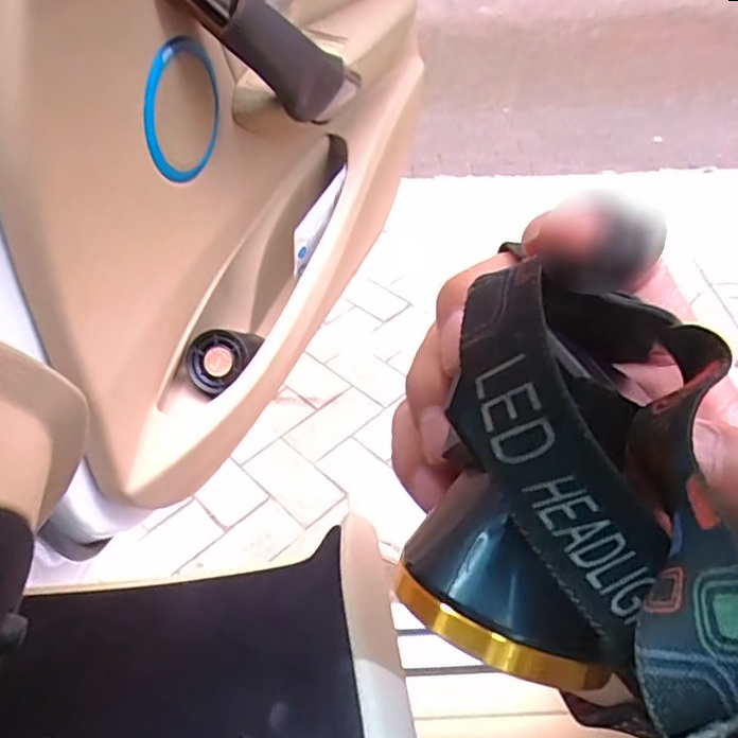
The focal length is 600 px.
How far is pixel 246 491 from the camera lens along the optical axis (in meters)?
1.15

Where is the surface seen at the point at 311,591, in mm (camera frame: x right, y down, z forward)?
(-25, 96, 258)

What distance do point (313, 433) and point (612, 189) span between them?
185.7 cm

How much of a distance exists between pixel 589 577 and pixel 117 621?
0.856ft

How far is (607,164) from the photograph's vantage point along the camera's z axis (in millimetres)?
2351

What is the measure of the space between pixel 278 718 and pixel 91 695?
96mm

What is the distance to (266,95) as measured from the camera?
0.57m

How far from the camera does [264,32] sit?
0.51 meters

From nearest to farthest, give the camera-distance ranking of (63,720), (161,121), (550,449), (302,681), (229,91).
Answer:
(550,449) < (302,681) < (63,720) < (161,121) < (229,91)

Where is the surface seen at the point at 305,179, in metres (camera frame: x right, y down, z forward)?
(-0.083, -0.250, 0.786)

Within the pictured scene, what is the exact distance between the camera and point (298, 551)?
104.8 centimetres

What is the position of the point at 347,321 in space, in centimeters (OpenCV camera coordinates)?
(-5.5, -12.0, 151.4)

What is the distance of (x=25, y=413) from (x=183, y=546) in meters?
0.94

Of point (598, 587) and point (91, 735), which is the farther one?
point (91, 735)

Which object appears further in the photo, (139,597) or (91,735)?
(139,597)

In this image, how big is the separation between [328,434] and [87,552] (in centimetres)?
64.8

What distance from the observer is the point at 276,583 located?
0.28 m

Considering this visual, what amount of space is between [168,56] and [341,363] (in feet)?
3.17

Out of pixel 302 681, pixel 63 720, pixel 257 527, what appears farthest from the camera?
pixel 257 527

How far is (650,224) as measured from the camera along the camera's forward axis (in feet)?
8.51

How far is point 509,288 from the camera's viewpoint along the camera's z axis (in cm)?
10.8

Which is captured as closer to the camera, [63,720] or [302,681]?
[302,681]

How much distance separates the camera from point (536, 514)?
102 millimetres
